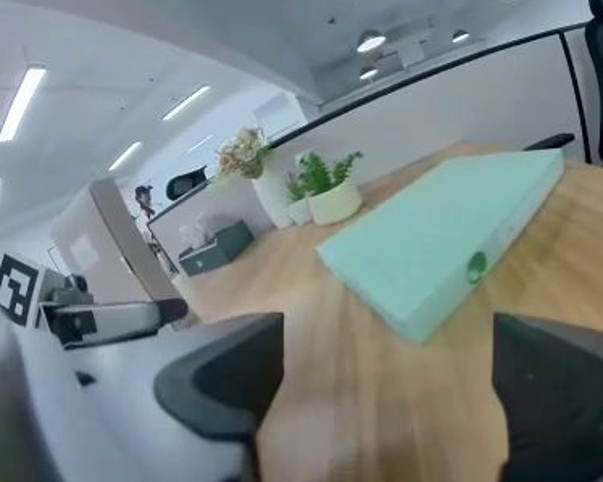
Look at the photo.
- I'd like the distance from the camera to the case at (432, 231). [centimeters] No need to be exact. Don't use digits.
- Twenty-four centimetres
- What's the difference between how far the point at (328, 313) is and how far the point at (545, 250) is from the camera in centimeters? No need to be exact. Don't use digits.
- Fourteen centimetres
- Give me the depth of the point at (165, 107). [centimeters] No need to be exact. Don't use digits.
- Four hundred twenty-five centimetres
